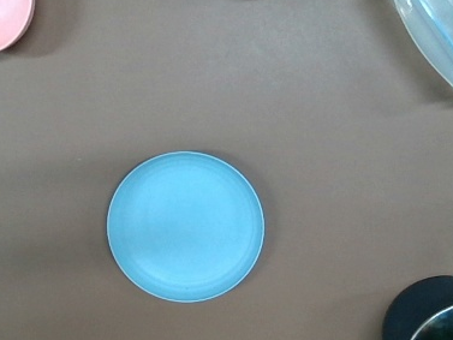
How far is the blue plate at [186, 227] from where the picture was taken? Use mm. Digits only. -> 609
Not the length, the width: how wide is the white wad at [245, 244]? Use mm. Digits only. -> can't see any white wad
